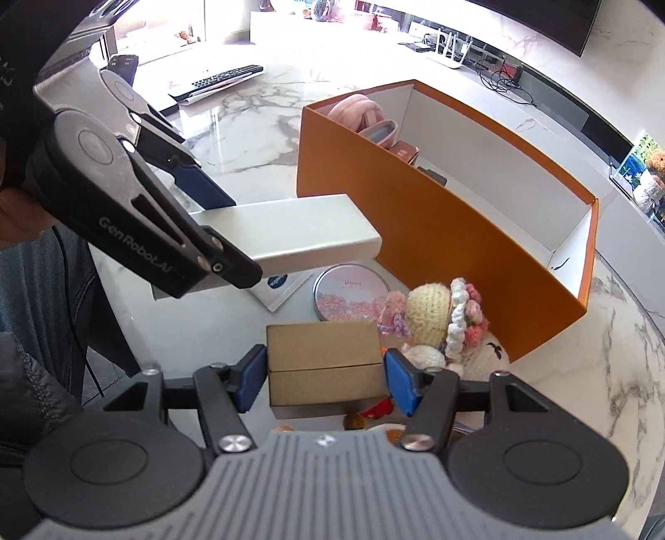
Question: The crocheted doll at pixel [437, 315] is how far from the camera in cm? Format: JSON
Answer: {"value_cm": 20.6}

Question: Is distance camera to the small brown carton at pixel [324, 361] smaller than 20 cm? Format: JSON
Answer: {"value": true}

Question: Can you tell if the round tin at pixel [353, 295] is more than 20 cm away from the camera? Format: JSON
Answer: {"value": true}

Question: What is the true 3D distance from the crocheted doll at pixel [437, 315] to the round tin at pixel [353, 295] in cm? Format: JSON
Answer: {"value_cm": 8.8}

Question: Which is the more faraway one, the spot at [401, 19] or the spot at [77, 258]? Format: JSON
Answer: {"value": "spot at [401, 19]"}

Question: checking depth order, the spot at [130, 227] or the spot at [486, 89] nearer the camera? Format: JSON
Answer: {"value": "spot at [130, 227]"}

